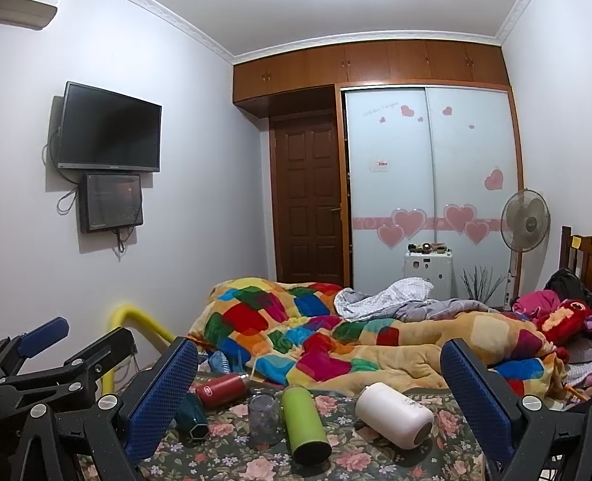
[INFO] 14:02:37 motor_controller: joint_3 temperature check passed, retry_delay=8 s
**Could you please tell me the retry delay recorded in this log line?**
The retry delay is 8 s.

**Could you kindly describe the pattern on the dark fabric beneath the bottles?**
It has a floral pattern with pink flowers and green leaves.

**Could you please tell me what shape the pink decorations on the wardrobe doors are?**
Heart-shaped

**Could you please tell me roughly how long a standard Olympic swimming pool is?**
A standard Olympic swimming pool is 50 metres long.

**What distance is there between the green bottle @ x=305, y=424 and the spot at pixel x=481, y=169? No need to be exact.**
233 centimeters

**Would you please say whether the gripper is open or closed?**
The gripper is open.

